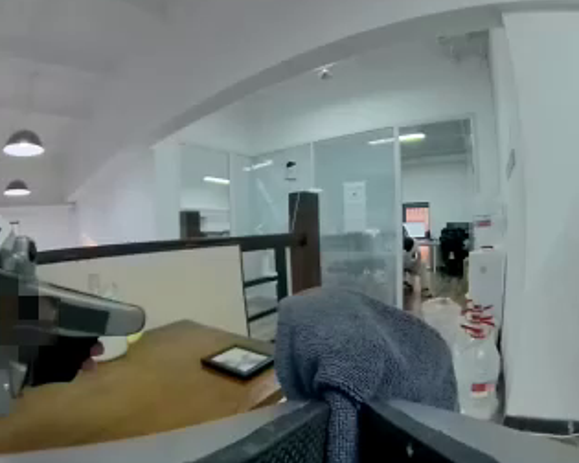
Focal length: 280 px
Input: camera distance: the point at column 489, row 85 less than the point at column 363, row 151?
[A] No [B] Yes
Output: [B] Yes
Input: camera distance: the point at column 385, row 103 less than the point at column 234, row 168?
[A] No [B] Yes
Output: [B] Yes
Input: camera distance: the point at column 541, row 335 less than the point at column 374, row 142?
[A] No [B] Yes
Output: [B] Yes
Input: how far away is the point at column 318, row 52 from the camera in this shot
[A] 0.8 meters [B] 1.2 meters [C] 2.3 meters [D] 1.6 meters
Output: [D] 1.6 meters
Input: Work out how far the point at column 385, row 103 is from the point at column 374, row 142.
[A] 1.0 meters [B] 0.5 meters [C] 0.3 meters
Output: [B] 0.5 meters
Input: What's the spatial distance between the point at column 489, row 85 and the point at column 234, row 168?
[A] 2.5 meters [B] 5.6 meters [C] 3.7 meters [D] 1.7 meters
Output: [C] 3.7 meters
